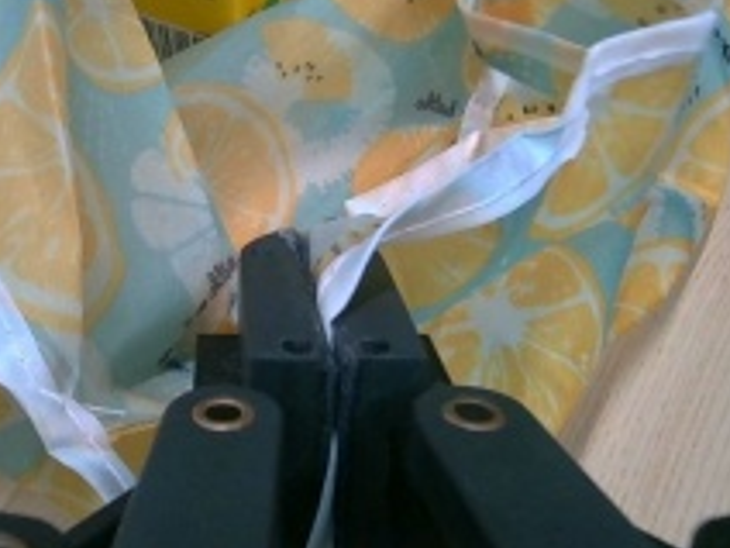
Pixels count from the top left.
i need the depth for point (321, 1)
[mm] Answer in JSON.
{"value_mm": 193}
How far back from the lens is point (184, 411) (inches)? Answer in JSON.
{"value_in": 2.8}
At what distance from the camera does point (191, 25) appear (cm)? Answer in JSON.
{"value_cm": 20.0}
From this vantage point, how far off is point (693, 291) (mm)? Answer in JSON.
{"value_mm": 201}
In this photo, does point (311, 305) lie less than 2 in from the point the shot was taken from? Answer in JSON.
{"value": false}
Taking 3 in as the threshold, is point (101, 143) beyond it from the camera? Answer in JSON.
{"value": true}
